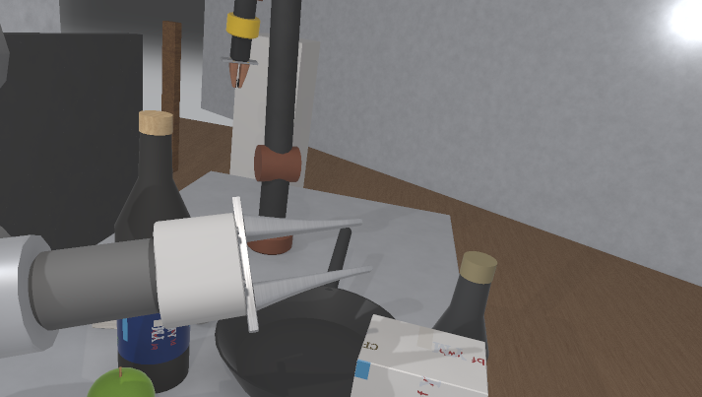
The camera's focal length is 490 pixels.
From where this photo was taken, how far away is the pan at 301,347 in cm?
approximately 64.3 centimeters

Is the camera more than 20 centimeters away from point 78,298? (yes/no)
yes

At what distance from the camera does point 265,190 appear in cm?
approximately 86.3 centimeters

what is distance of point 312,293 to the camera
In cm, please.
approximately 71.6 centimeters

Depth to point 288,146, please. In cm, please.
approximately 84.7 centimeters

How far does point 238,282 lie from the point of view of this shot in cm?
approximately 29.5 centimeters

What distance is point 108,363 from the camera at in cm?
approximately 57.1 centimeters

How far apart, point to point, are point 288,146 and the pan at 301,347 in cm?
approximately 35.3 centimeters

